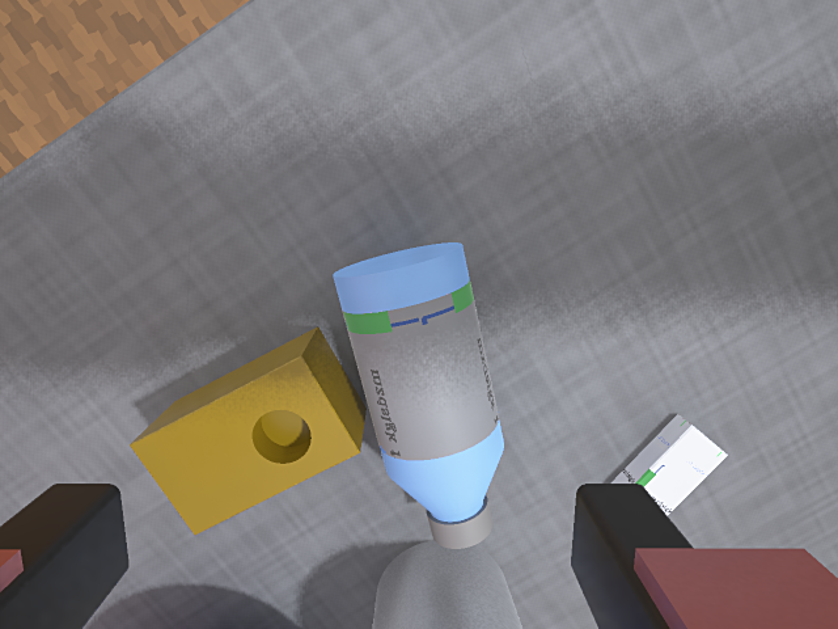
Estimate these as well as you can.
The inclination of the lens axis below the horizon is 77 degrees.
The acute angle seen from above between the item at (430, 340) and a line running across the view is 77 degrees.
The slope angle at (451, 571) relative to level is 87 degrees.
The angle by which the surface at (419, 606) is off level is 87 degrees.
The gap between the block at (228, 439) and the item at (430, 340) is 0.2 inches.
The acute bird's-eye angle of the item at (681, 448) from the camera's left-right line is 51 degrees.
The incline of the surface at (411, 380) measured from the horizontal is 10 degrees.
